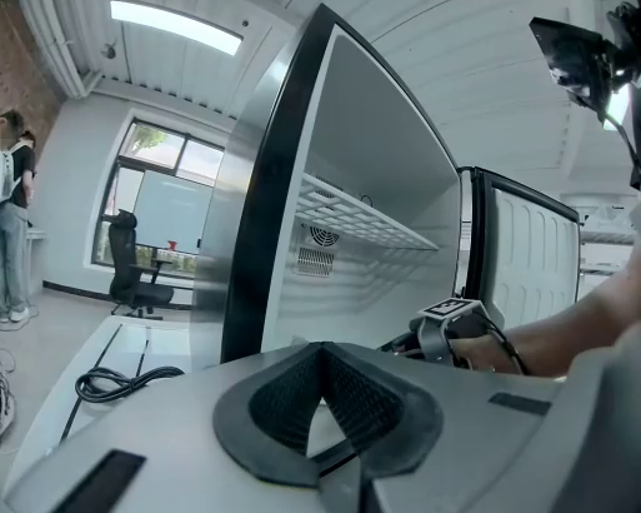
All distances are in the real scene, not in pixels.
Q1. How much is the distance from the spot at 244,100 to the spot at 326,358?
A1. around 297.9 centimeters

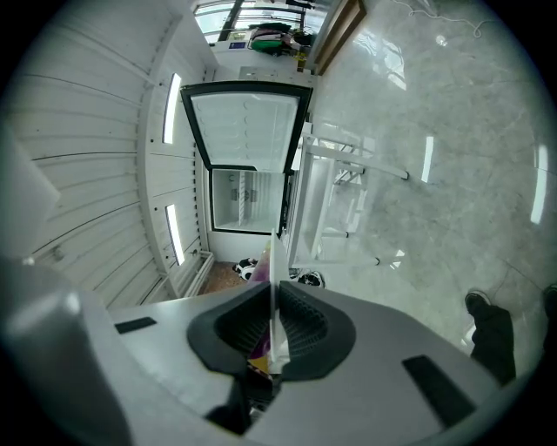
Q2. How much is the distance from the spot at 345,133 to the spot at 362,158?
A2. around 121.9 centimeters

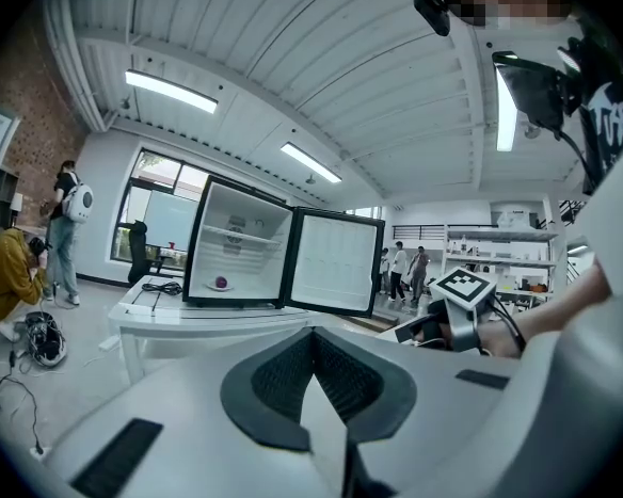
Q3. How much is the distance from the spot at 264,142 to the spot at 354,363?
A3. around 312.5 centimeters

